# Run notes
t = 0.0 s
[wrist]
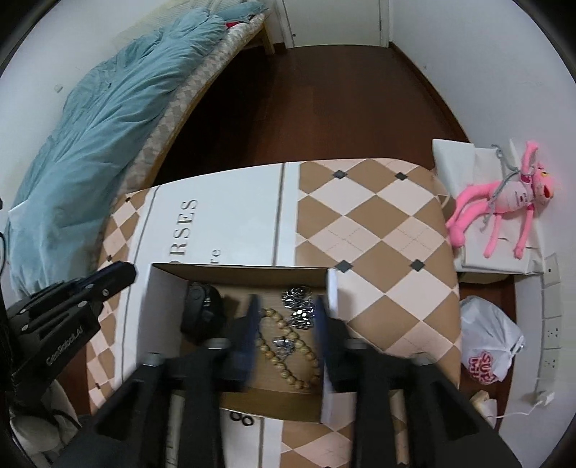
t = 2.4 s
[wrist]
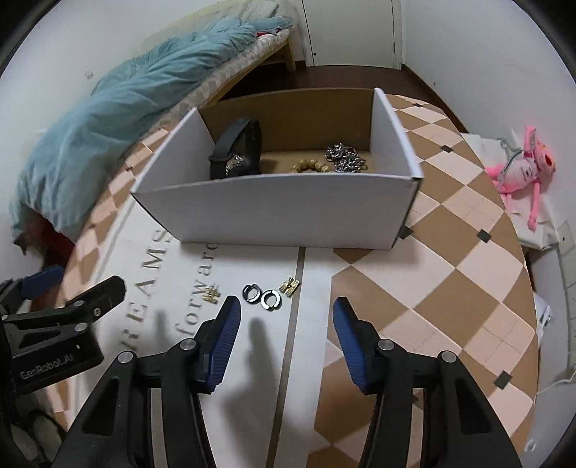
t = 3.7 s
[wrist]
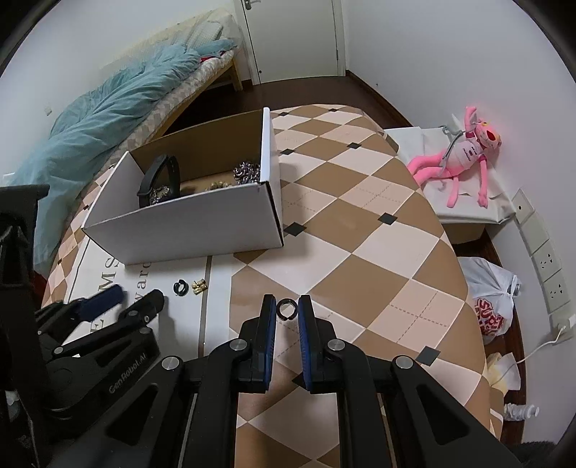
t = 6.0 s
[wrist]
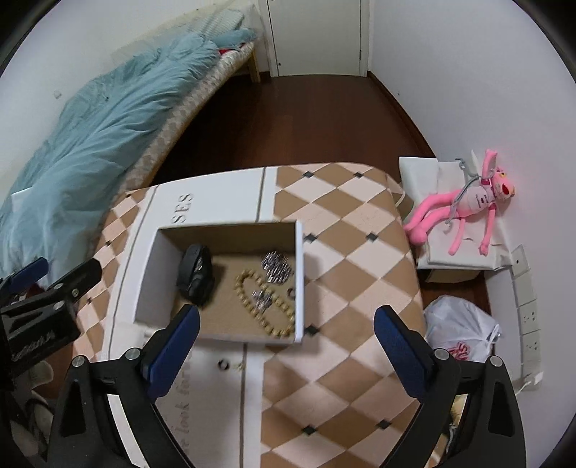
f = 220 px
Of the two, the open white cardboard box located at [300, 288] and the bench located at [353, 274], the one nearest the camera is the open white cardboard box.
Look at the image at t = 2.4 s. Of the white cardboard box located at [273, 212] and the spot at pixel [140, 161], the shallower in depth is the white cardboard box located at [273, 212].
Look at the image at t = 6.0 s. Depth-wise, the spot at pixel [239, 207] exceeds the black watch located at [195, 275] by 8.8 centimeters.
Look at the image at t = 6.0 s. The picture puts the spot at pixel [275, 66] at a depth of 160.1 centimeters.
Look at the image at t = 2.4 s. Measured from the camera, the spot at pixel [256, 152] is 19.5 centimeters away.
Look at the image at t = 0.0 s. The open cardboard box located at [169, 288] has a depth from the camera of 21.7 centimeters.
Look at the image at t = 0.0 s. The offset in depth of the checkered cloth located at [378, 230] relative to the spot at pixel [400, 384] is 17.0 centimeters.
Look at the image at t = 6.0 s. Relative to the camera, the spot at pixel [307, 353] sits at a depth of 22.4 centimeters.
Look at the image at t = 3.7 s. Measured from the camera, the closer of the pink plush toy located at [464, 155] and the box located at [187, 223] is the box.
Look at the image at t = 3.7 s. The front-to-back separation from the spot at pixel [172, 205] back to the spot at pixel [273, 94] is 138.9 centimeters.
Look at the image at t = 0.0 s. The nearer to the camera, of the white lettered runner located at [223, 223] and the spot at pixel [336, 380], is the spot at pixel [336, 380].
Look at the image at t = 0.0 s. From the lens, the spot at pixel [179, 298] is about 23.3 centimeters away.
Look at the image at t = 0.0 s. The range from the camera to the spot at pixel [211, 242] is 27.1 centimeters.
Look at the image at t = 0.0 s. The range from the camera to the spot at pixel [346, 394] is 17.9 centimeters.
